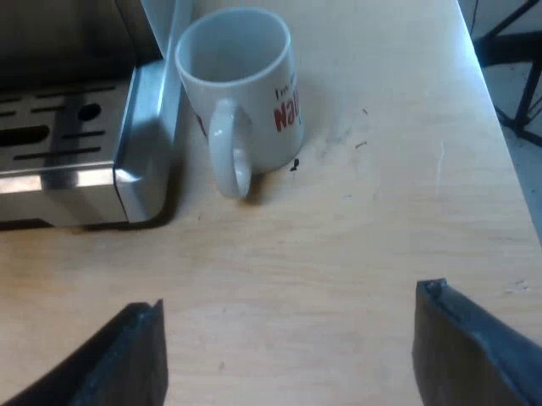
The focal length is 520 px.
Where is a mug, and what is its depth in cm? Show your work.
Position in the image: (255, 118)
Edges: (196, 116), (296, 81)
Size in the image = sqrt((296 - 196)^2 + (116 - 81)^2) = 106 px
True size: about 7.6 cm
Depth = focal length * true size / size in the image = 520 * 7.6 / 106 = 37.3 cm
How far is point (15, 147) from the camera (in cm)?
38.6
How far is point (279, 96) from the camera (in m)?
0.361
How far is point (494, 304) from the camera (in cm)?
33.0
